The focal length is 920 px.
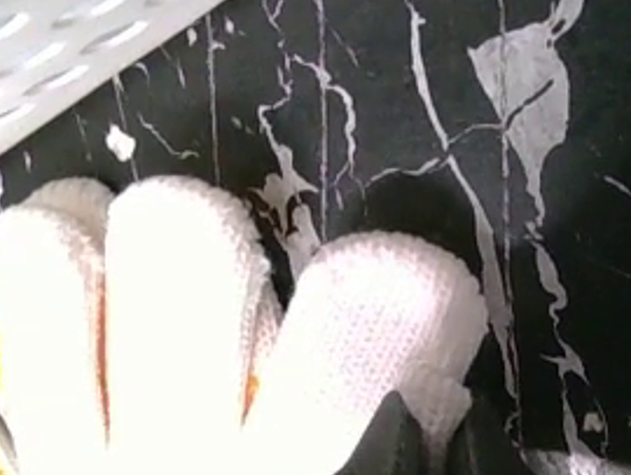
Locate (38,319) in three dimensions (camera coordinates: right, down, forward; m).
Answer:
(-0.050, 0.015, 0.176)

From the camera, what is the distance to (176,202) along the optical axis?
15.5 centimetres

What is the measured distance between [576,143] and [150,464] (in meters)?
0.096

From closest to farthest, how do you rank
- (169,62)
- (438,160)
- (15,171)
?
(438,160), (169,62), (15,171)

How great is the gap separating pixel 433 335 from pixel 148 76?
0.227 ft

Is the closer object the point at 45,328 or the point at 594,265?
the point at 594,265

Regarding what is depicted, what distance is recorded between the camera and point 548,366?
13.7 centimetres

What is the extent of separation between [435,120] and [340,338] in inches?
1.39

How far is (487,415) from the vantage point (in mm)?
126

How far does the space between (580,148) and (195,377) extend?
76mm

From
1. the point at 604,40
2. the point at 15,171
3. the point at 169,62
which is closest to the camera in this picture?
the point at 604,40

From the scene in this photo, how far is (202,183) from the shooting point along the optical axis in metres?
0.156

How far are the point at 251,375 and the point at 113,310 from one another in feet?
0.092

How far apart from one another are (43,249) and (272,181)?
0.045 m

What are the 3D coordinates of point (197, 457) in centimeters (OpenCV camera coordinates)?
(-2.0, 3.8, 16.2)

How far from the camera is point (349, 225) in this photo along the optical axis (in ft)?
0.493

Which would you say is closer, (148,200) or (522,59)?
(522,59)

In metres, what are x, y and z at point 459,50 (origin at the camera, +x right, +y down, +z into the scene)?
(0.020, -0.026, 0.129)

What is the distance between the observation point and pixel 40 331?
0.176 meters

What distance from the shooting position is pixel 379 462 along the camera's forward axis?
0.106 metres

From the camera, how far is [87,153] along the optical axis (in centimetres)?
18.0

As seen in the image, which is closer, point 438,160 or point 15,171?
point 438,160

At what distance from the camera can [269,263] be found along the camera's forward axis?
15.7 cm
